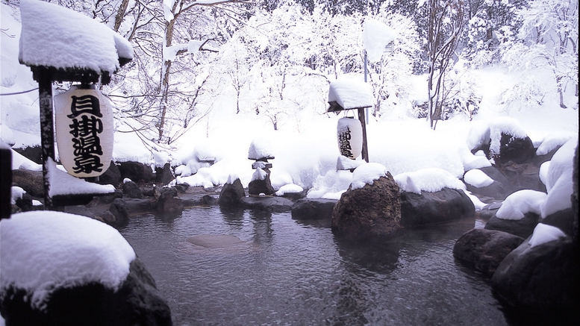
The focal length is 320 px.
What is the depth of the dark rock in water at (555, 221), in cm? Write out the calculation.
Endpoints: (539, 222), (573, 221)
True size: about 34.6 cm
Size in pixels = sqrt((573 - 539)^2 + (222 - 221)^2) = 34 px
Distance from the camera = focal length * true size / size in pixels = 320 * 34.6 / 34 = 325.6 cm
